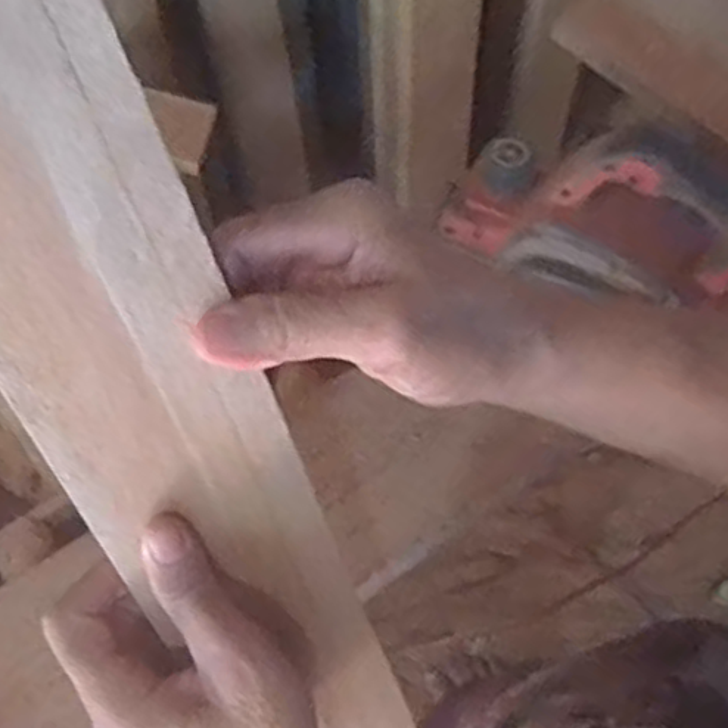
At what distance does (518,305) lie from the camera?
1.118 feet

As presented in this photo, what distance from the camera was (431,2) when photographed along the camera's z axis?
1119 mm

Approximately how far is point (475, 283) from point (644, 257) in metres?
0.424

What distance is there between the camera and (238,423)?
33.4 centimetres

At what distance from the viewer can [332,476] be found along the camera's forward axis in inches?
27.10

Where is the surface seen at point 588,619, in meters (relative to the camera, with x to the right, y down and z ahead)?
(0.339, 0.402, 1.407)

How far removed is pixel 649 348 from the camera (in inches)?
14.02

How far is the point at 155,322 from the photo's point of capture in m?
0.303

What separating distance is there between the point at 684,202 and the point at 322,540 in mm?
432

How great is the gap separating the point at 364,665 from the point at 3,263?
0.260m

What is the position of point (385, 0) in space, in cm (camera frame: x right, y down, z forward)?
(1.7, -44.3, 114.6)

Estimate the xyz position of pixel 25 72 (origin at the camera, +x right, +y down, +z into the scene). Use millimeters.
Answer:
(-100, -85, 254)

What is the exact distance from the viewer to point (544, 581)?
1395 mm

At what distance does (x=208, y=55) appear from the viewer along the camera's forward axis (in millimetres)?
1203

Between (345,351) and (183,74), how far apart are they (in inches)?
39.81

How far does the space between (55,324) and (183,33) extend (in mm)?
1011

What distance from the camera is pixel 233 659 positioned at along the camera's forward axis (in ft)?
1.074
